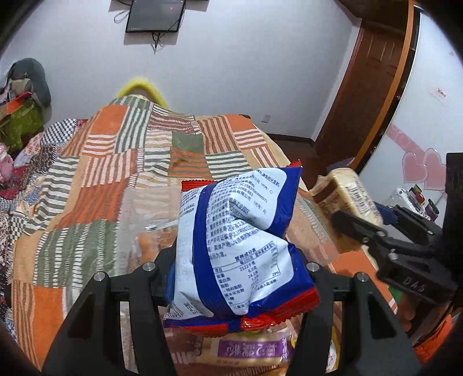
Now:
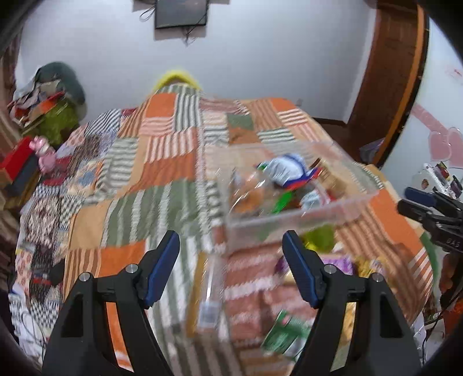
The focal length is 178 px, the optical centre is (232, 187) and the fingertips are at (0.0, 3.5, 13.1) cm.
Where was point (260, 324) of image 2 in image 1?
out of view
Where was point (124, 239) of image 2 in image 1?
[49, 281]
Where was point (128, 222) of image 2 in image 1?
[52, 263]
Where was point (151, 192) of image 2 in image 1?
[72, 232]
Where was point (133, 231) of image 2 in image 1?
[55, 274]
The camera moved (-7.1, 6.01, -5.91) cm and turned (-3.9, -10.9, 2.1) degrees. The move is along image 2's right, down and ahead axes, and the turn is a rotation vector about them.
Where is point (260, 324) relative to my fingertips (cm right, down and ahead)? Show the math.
In image 1: out of view, so can't triangulate
Depth by eye ≈ 16.4 cm
Right of the camera ≈ 3.3 cm
Down from the camera ≈ 16.4 cm
Offset = (right, down, depth) − fingertips = (3.3, 16.4, 16.4) − (0.0, 3.5, 13.1) = (3.3, 12.9, 3.3) cm
Between the fingers? no
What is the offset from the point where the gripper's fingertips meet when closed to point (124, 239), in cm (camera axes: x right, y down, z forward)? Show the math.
In image 1: (49, 281)
Lens distortion: too large to triangulate
Depth by eye ≈ 25.2 cm
Right of the camera ≈ -18.4 cm
Down from the camera ≈ 8.9 cm
Offset = (right, down, depth) − fingertips = (-18.4, 8.9, 25.2) − (0.0, 3.5, 13.1) = (-18.4, 5.4, 12.1) cm
Between the fingers? no
